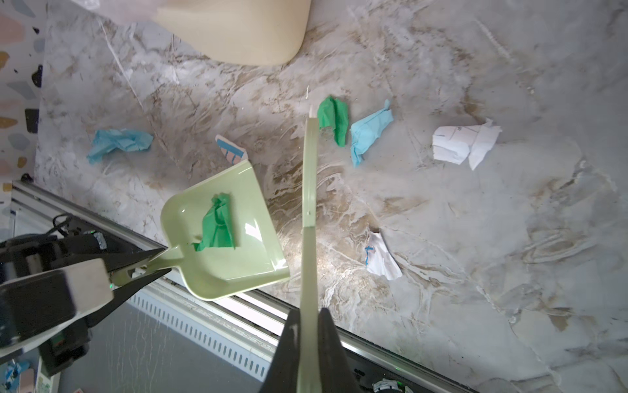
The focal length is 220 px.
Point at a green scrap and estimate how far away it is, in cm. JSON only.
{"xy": [217, 220], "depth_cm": 24.2}
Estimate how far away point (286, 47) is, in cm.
29.7
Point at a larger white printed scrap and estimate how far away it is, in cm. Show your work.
Position in the image: (456, 142)
Edge pixels: (465, 126), (471, 169)
Apparent span = √((471 - 465)² + (169 - 126)²) = 43 px
Actual span ≈ 4.8 cm
Depth = focal length × actual span / apparent span = 220 × 4.8 / 43 = 24.6 cm
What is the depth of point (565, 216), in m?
0.257
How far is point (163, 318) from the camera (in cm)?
43.1
